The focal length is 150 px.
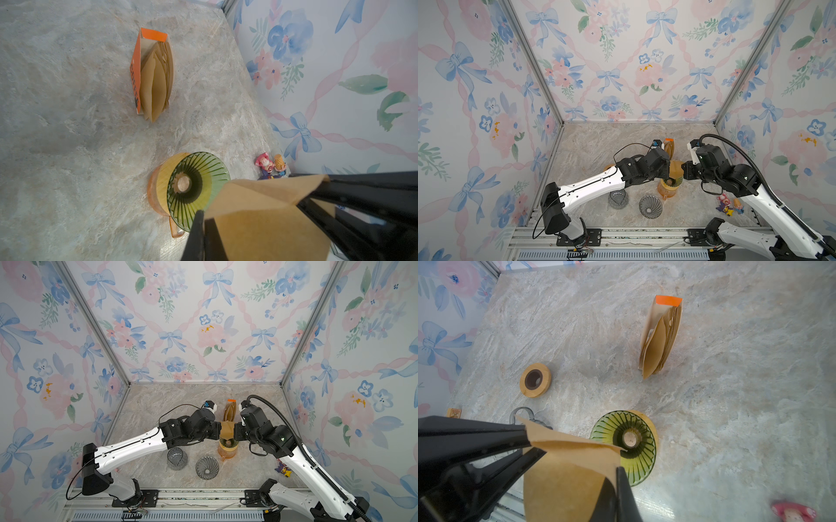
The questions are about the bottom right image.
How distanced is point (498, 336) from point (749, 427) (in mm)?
807

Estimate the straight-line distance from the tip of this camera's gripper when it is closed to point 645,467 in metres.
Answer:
0.121

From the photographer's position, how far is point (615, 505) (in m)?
0.068

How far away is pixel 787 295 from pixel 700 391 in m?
0.300

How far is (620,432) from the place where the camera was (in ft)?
0.885

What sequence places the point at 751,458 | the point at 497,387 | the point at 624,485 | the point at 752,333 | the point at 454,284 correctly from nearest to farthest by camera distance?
the point at 624,485 → the point at 751,458 → the point at 752,333 → the point at 497,387 → the point at 454,284

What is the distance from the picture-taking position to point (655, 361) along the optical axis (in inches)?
12.93

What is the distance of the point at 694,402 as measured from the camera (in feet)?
1.120

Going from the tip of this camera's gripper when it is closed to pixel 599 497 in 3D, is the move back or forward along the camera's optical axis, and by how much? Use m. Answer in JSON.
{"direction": "back", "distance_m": 0.024}

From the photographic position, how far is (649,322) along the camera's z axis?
30.7 cm

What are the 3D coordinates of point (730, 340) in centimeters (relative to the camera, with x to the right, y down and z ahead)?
(27.9, -11.6, 35.5)

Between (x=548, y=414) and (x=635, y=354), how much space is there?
299 millimetres

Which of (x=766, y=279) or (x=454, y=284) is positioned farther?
(x=454, y=284)

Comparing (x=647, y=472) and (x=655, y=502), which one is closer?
(x=647, y=472)

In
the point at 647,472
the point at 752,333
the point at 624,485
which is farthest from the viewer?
the point at 752,333

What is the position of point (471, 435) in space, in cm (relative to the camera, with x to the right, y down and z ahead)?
(-9.2, 2.6, 9.3)

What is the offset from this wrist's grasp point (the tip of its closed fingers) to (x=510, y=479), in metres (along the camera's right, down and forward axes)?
(-0.078, 0.012, 0.016)

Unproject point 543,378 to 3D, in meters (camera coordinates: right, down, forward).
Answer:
(-0.210, -0.035, 0.425)

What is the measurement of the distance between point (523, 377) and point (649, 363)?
371 mm

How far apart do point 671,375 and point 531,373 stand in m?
0.400

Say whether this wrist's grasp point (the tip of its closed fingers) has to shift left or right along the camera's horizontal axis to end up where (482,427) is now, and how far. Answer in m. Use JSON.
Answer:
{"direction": "left", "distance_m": 0.092}

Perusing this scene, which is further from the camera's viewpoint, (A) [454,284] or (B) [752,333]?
(A) [454,284]

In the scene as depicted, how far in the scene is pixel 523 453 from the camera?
4.72 inches

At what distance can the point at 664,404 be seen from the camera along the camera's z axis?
14.00 inches

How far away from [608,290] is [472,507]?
0.548 m

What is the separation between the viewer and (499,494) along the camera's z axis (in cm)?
10.6

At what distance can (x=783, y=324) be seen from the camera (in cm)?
33.6
